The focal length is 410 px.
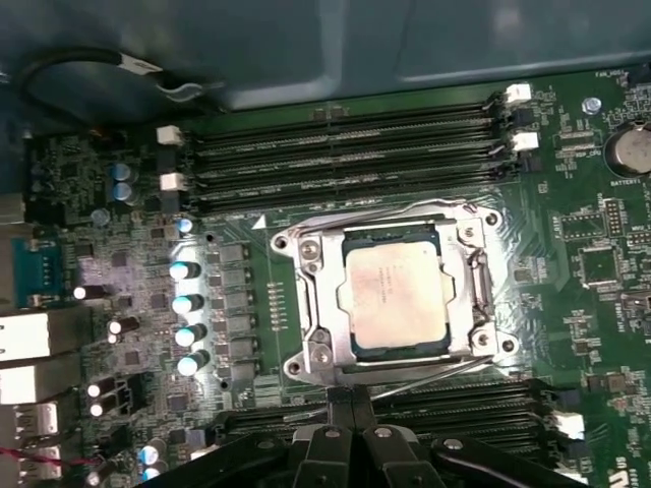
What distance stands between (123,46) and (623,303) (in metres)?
0.223

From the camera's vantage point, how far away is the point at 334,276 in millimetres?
173

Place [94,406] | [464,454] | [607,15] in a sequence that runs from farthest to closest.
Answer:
[94,406]
[607,15]
[464,454]

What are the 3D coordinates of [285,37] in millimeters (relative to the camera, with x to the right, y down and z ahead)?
(-13, -73, 139)

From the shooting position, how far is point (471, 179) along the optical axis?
178 mm

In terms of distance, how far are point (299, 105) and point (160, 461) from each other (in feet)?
0.552

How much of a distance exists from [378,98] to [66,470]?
20.8 cm

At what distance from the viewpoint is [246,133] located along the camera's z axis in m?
0.181

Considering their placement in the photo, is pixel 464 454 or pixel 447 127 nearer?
pixel 464 454

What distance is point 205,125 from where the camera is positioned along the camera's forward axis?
0.604ft

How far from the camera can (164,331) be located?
0.592 ft

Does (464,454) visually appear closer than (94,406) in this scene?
Yes

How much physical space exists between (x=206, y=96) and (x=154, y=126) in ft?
0.101

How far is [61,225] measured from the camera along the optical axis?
18.1 centimetres

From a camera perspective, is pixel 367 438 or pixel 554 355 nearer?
pixel 367 438

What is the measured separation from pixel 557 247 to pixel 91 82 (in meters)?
0.202

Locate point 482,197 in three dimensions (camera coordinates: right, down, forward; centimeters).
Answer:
(7.1, -2.2, 17.9)

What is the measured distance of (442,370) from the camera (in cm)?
17.5

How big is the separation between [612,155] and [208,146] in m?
0.179

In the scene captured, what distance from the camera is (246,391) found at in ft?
0.584

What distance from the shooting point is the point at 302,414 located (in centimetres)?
17.5

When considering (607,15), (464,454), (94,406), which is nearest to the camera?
(464,454)

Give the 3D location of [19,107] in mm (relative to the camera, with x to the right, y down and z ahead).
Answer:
(-116, -54, 152)
